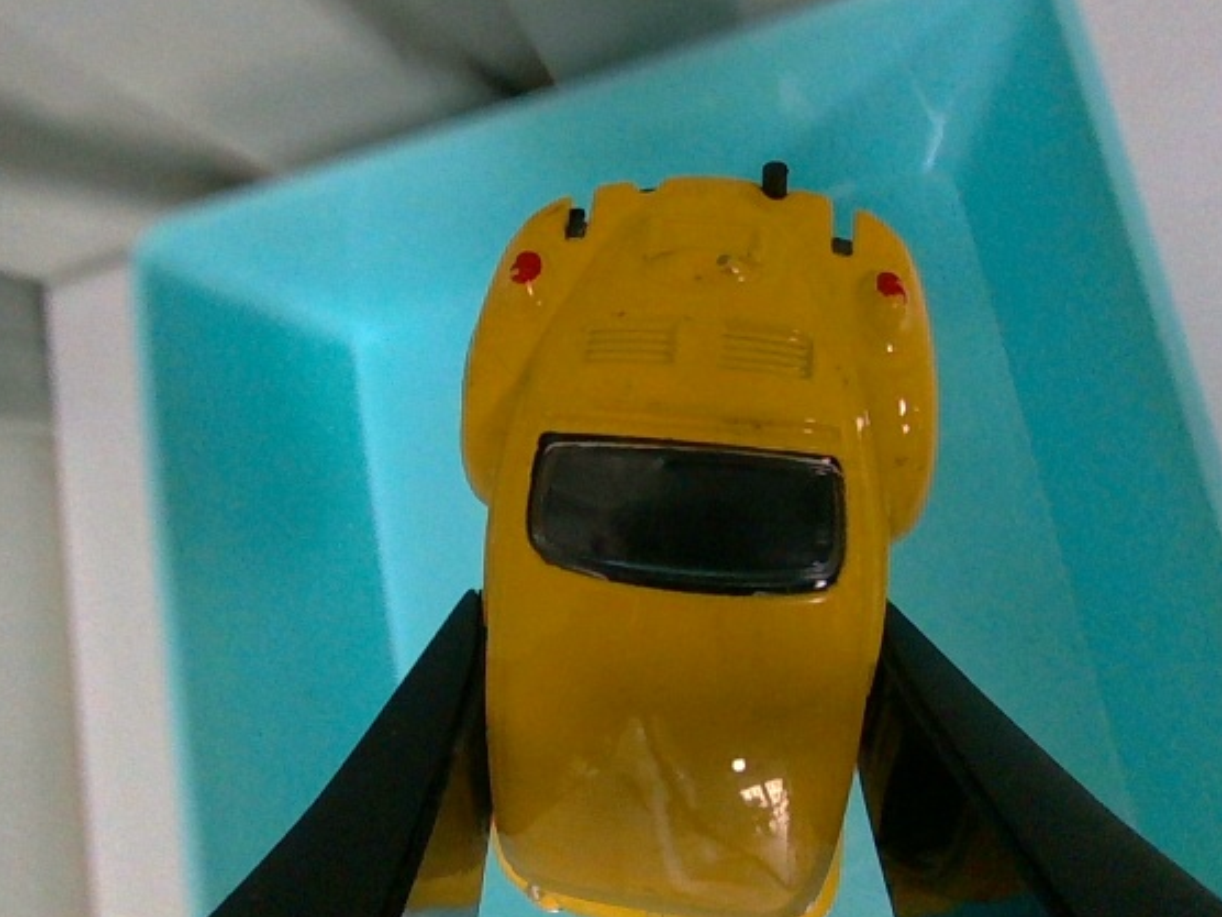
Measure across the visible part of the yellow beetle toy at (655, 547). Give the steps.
Physical size ≈ 3.5 cm
Opposite edges: (484, 547), (889, 547)
Size in pixels = 889 − 484 = 405 px
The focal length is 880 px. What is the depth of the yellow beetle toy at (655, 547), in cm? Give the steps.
Distance from the camera = focal length × physical size ÷ size in pixels = 880 × 3.5 ÷ 405 = 7.6 cm
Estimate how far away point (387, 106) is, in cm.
26.6
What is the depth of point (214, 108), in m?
0.245
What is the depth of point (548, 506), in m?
0.076
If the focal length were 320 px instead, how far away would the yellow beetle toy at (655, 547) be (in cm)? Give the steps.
Distance from the camera = focal length × physical size ÷ size in pixels = 320 × 3.5 ÷ 405 = 2.8 cm
